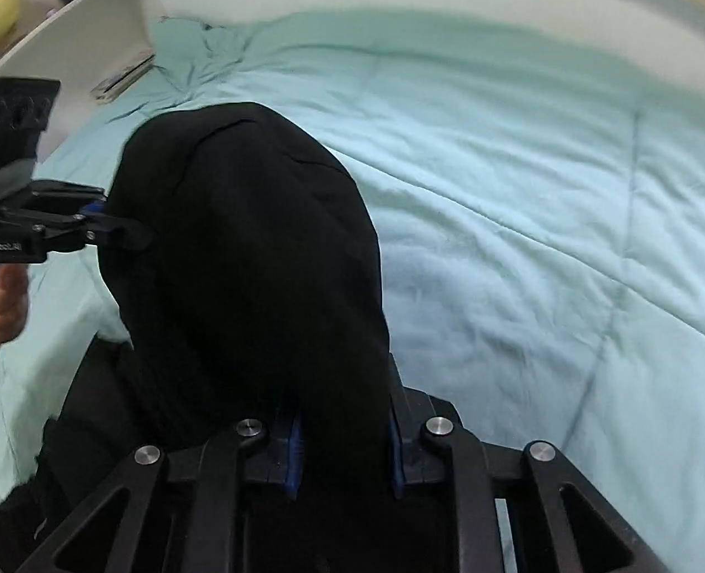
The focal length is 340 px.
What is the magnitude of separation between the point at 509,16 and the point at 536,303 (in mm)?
444

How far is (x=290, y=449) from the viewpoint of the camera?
0.071m

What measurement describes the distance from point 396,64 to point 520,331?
0.395 meters

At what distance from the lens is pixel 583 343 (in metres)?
0.226

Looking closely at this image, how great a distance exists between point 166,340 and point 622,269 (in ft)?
1.126

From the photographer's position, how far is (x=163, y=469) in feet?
0.190

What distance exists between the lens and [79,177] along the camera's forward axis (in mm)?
523

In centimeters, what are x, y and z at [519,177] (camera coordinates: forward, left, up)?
(30.3, -16.9, 10.8)

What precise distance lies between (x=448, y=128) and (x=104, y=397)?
466mm

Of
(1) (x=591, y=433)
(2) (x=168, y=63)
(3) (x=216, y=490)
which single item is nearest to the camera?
(3) (x=216, y=490)

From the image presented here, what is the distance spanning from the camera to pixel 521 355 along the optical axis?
0.235 meters

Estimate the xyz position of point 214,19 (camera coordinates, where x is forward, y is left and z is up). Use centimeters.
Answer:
(65.5, 36.4, 71.7)

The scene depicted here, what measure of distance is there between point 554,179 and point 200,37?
877 millimetres

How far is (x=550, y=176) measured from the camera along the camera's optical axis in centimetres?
29.5

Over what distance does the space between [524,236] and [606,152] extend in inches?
6.65

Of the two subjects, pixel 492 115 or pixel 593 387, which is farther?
pixel 492 115

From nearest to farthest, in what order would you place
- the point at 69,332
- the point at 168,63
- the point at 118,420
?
the point at 118,420
the point at 69,332
the point at 168,63

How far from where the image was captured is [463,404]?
22.9 cm

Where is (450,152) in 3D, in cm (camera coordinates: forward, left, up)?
(33.4, -10.6, 14.2)

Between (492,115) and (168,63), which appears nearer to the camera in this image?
(492,115)

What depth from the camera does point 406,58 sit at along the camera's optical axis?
410 mm

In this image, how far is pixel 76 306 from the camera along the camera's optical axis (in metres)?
0.342

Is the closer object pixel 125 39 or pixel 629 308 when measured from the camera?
pixel 629 308
